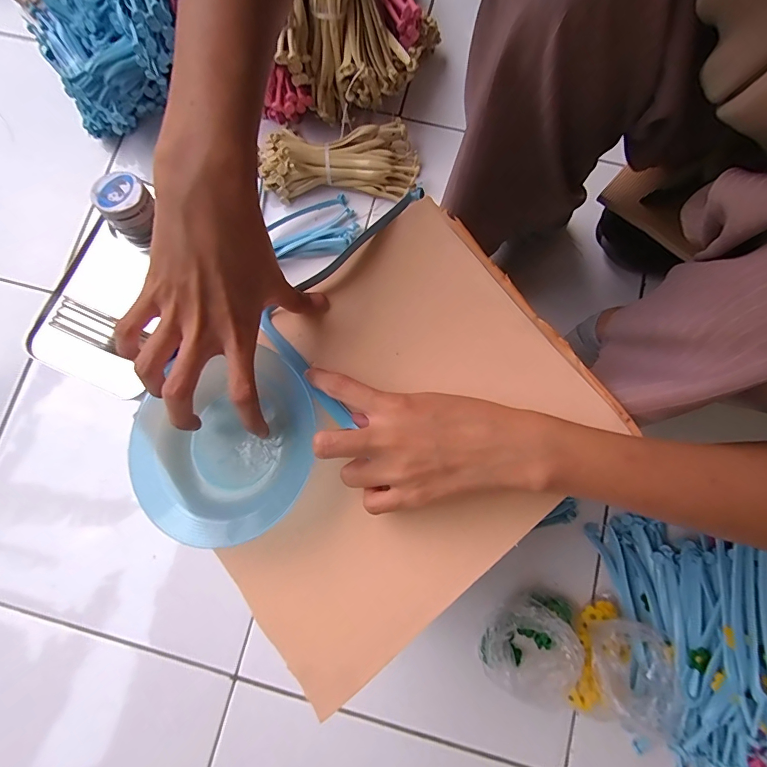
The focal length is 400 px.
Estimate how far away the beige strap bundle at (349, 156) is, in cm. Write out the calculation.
Edge pixels: (258, 172), (419, 158)
Actual span ≈ 22.9 cm
Span in pixels = √((419 - 258)² + (172 - 158)²) = 162 px
Depth = focal length · actual span / span in pixels = 400 · 22.9 / 162 = 56.5 cm
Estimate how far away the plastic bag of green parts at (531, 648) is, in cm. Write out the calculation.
Edge pixels: (540, 588), (541, 706)
Actual span ≈ 13.4 cm
Span in pixels = √((541 - 540)² + (706 - 588)²) = 118 px
Depth = focal length · actual span / span in pixels = 400 · 13.4 / 118 = 45.4 cm
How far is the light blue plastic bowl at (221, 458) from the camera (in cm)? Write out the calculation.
Edge pixels: (221, 356), (221, 548)
Actual span ≈ 13.1 cm
Span in pixels = 548 - 356 = 192 px
Depth = focal length · actual span / span in pixels = 400 · 13.1 / 192 = 27.3 cm
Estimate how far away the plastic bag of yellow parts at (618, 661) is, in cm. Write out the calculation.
Edge pixels: (591, 601), (669, 741)
Actual span ≈ 17.6 cm
Span in pixels = √((669 - 591)² + (741 - 601)²) = 160 px
Depth = focal length · actual span / span in pixels = 400 · 17.6 / 160 = 44.0 cm
